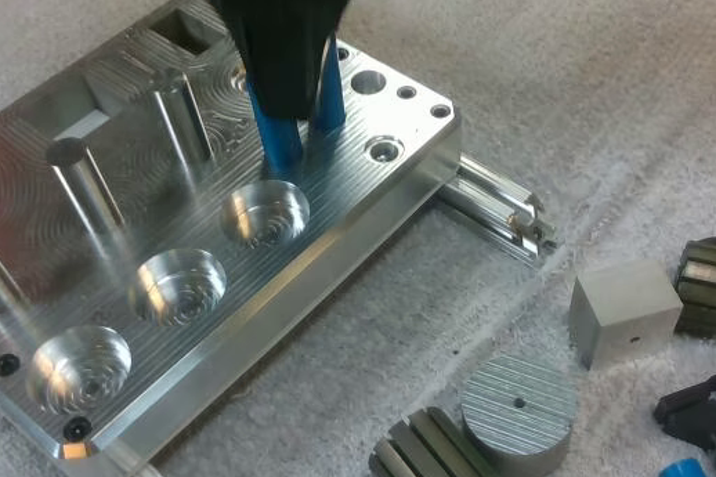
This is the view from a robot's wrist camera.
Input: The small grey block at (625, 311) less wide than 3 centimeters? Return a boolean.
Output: False
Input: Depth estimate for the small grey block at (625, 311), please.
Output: Around 36.3 centimeters.
